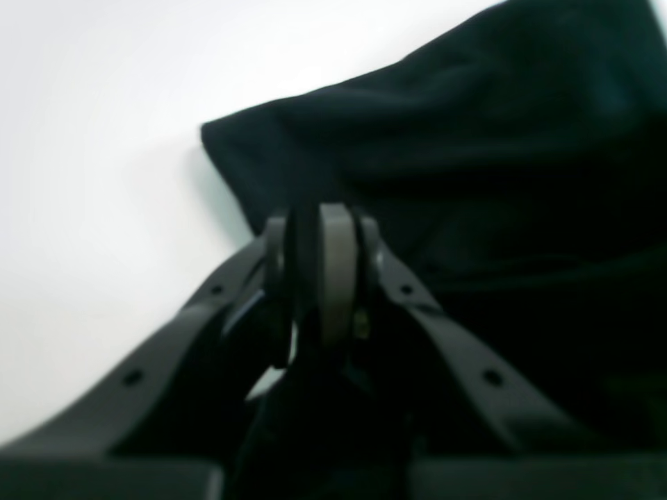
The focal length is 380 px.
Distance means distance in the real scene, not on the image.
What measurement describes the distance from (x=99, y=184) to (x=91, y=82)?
70 millimetres

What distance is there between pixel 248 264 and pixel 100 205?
13.4cm

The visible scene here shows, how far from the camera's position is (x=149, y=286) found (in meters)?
0.172

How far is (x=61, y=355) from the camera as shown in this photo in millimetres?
167

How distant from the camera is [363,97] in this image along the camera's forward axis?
177 millimetres

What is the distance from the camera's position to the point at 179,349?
6.7cm

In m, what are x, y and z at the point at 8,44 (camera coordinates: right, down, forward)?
(-0.212, -0.135, 0.236)

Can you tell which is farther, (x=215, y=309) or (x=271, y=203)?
(x=271, y=203)

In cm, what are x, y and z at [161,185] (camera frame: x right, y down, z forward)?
(-8.7, -3.3, 18.8)

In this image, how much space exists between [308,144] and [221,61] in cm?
8.1

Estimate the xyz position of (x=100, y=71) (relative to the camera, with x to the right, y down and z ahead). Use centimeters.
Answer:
(-13.8, -10.6, 21.7)

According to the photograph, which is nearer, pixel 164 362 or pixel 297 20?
pixel 164 362

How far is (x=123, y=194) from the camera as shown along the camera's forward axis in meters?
0.189

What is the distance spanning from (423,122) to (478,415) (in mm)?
145

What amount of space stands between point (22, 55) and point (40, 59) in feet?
0.053

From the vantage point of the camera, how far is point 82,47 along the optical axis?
225 mm

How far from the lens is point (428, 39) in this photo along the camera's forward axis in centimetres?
19.4

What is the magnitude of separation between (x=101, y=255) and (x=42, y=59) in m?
0.148

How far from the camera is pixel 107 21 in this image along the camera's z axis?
23.0cm

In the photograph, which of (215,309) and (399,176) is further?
(399,176)

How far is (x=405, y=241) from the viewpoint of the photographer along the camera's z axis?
0.168 meters
